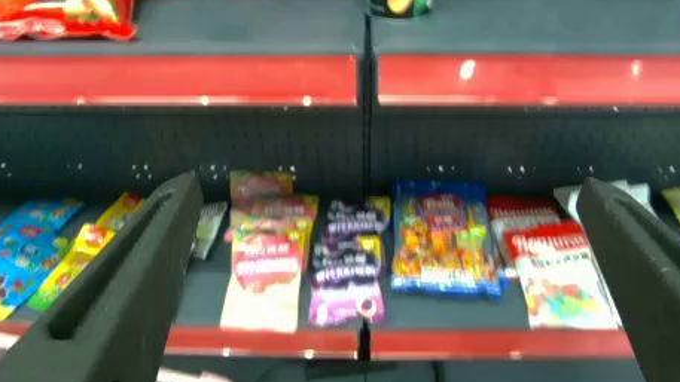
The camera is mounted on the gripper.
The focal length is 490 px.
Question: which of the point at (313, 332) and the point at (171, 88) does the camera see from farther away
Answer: point at (313, 332)

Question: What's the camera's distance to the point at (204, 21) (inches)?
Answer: 17.8

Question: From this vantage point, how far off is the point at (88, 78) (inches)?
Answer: 16.1

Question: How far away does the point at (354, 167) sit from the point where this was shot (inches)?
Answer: 33.3

